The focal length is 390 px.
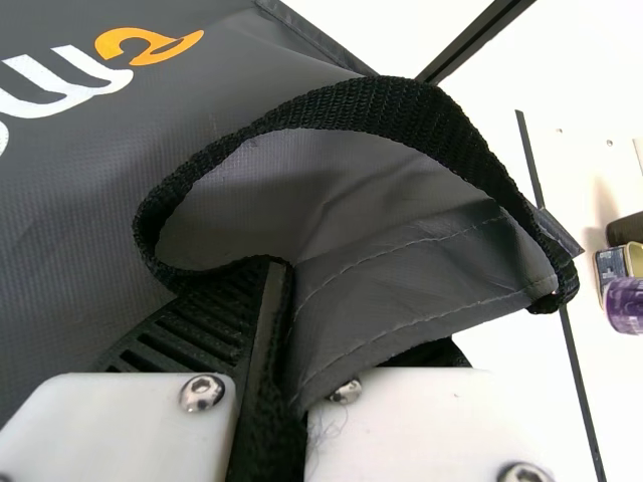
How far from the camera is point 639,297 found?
1.647 feet

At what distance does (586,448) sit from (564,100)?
0.515 meters

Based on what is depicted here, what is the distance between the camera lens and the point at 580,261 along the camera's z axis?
556 mm

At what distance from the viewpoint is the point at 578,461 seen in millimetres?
454

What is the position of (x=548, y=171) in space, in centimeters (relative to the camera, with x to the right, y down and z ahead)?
(33.7, -9.5, 57.9)

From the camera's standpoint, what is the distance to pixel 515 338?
1.516 feet

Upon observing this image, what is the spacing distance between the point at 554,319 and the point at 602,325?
3.99 inches

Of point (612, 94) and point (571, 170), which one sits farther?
point (612, 94)

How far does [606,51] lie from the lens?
2.482ft

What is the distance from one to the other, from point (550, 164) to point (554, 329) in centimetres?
24.9

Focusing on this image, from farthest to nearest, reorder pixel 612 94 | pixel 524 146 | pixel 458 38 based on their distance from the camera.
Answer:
pixel 612 94
pixel 524 146
pixel 458 38

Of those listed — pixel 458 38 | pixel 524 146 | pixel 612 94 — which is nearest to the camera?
pixel 458 38

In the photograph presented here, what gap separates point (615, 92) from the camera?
0.731 metres

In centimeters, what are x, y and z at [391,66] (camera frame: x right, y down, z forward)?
(8.4, -20.2, 46.9)

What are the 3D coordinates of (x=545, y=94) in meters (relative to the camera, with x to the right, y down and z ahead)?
(0.356, -0.223, 0.619)

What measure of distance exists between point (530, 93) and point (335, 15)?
378mm

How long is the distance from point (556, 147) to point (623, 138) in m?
0.210

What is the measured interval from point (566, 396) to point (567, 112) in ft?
1.452

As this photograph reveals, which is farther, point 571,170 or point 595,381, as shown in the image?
point 571,170

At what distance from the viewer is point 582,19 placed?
743 millimetres

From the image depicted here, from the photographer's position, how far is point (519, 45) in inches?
24.75

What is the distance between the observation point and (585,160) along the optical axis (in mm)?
630
